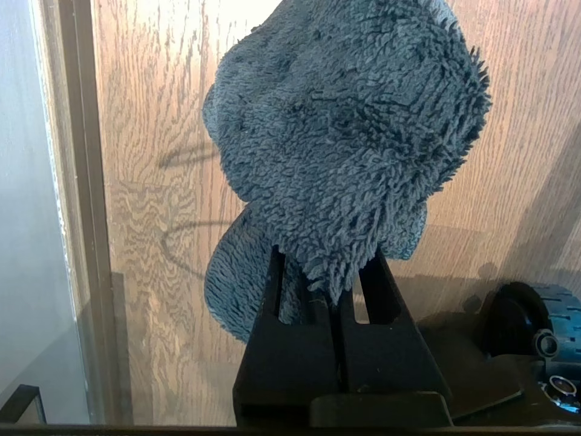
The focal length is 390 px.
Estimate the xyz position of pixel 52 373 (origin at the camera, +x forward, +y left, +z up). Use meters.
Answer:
(0.475, 0.293, -0.191)

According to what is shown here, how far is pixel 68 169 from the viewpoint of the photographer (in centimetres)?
43.2

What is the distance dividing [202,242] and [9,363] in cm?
25.4

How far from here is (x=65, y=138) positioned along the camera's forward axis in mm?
416

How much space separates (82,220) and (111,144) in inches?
3.94

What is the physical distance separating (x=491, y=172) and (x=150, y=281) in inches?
19.44

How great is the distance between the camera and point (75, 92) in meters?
0.414

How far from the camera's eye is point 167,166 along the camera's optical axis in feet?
1.642

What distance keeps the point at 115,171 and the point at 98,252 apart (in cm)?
11.3

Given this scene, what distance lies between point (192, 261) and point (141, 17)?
314 millimetres

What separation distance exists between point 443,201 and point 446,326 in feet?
0.708

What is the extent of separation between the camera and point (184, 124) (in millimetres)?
476

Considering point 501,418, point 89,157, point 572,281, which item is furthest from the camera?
point 572,281

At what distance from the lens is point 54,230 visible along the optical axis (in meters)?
0.439

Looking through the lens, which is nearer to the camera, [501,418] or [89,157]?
[501,418]

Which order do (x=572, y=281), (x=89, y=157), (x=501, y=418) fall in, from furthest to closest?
(x=572, y=281)
(x=89, y=157)
(x=501, y=418)

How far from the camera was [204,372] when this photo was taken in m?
0.667

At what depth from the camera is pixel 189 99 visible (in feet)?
1.521

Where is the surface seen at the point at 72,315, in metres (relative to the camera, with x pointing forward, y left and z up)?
(0.508, 0.285, -0.128)

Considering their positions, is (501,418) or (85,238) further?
(85,238)

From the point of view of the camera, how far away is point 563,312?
465 millimetres

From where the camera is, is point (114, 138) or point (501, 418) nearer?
point (501, 418)

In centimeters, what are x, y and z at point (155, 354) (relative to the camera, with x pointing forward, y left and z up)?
(64.8, 22.4, -22.7)
